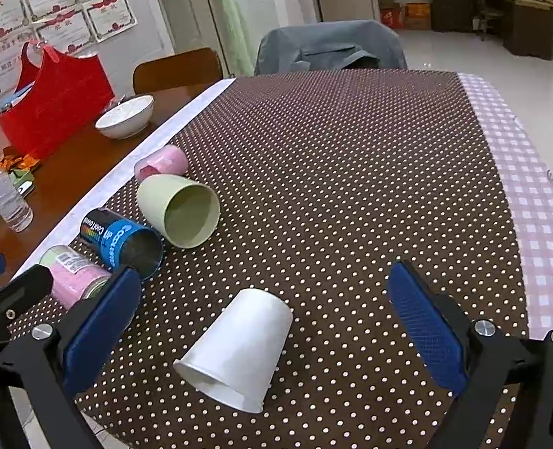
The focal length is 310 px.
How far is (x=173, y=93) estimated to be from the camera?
86.6cm

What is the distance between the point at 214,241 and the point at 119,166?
335mm

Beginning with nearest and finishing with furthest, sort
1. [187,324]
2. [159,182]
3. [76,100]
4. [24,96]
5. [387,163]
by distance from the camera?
[187,324]
[159,182]
[387,163]
[24,96]
[76,100]

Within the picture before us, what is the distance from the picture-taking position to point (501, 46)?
2607 mm

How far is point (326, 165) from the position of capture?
1.420 feet

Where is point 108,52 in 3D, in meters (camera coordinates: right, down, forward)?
(-0.764, -0.751, 1.087)

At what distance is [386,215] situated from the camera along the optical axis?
34.2cm

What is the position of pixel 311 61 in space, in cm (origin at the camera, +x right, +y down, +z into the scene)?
(12.0, -52.5, 90.5)

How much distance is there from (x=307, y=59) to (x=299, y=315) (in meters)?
0.888

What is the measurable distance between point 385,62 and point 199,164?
697 millimetres

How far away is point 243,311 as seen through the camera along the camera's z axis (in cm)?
23.4

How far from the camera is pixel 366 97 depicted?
564 mm

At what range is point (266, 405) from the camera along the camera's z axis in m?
0.223

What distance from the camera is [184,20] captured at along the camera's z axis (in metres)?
1.979

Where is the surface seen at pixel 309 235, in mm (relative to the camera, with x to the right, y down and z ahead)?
(37, 12, 348)

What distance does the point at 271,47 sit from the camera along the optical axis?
3.076 ft

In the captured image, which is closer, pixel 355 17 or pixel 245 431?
pixel 245 431

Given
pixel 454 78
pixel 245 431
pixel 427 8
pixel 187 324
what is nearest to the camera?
pixel 245 431

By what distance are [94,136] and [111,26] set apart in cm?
74.7

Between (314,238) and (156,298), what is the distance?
0.188 m

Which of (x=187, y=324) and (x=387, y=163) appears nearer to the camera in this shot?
(x=187, y=324)

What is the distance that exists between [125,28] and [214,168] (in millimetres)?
1221
